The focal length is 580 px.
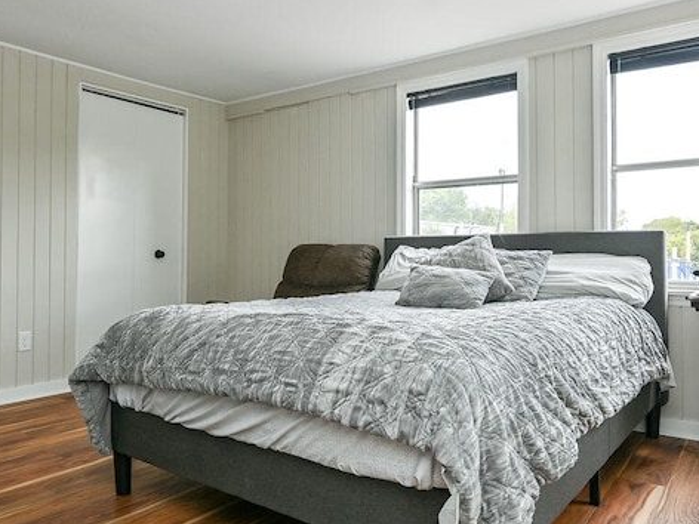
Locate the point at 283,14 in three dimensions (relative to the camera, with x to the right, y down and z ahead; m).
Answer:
(-0.37, -1.40, 3.26)

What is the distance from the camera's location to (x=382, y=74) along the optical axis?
4.24 meters

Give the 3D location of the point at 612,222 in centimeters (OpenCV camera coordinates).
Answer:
(150, -23, 341)

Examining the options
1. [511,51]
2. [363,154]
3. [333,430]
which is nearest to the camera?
[333,430]

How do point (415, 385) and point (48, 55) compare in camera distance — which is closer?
point (415, 385)

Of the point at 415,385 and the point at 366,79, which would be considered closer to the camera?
the point at 415,385

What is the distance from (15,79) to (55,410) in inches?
85.0

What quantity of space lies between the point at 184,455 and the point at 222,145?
363 centimetres

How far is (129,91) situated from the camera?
442 centimetres

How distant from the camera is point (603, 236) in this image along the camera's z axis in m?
3.25

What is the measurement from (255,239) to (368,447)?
12.1 feet

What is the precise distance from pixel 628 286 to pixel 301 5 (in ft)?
7.30

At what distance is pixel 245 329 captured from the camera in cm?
189

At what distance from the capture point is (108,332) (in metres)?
2.24

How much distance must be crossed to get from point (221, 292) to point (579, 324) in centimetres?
364

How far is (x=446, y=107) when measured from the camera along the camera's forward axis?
4066mm

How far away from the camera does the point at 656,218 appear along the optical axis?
332cm

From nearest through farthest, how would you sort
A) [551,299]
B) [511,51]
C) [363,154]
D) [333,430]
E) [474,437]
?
[474,437] < [333,430] < [551,299] < [511,51] < [363,154]

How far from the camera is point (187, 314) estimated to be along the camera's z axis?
2135 millimetres

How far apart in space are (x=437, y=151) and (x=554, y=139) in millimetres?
834

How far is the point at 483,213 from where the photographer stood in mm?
3883

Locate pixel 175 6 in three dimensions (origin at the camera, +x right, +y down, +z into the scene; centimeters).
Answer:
(-95, -140, 313)

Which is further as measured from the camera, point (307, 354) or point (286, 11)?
point (286, 11)
